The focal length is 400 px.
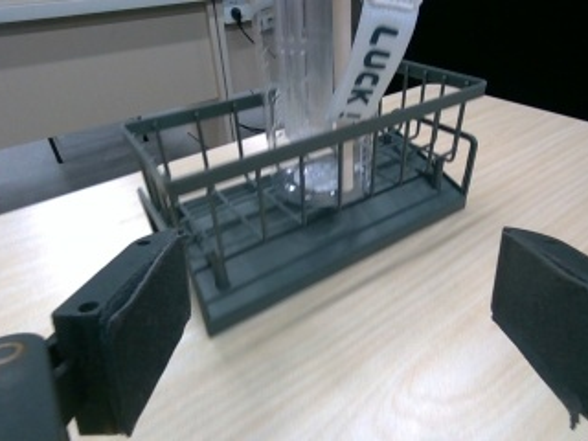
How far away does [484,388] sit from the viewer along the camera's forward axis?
20.4cm

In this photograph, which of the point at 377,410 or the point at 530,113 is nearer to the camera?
the point at 377,410

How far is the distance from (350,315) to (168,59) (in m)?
1.50

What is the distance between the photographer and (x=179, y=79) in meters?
1.56

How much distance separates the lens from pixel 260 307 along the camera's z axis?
0.25 metres

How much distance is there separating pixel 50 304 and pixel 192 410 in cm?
13.8

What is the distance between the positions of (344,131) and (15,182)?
206.1cm

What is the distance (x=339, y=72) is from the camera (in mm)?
226

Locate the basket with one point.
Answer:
[307, 201]

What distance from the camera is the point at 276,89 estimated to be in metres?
0.25

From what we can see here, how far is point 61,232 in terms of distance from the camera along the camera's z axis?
13.48 inches

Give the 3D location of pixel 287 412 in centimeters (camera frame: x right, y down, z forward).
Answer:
(-0.3, 9.8, 20.2)

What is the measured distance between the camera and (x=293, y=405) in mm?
205

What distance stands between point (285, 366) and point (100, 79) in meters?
1.50

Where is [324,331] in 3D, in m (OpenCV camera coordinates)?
(0.019, 0.069, 0.245)

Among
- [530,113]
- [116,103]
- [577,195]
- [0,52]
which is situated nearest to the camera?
[577,195]

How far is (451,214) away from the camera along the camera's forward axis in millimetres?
331

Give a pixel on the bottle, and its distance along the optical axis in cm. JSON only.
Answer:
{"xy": [307, 90], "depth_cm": 24.0}

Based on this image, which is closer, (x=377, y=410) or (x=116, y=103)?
(x=377, y=410)
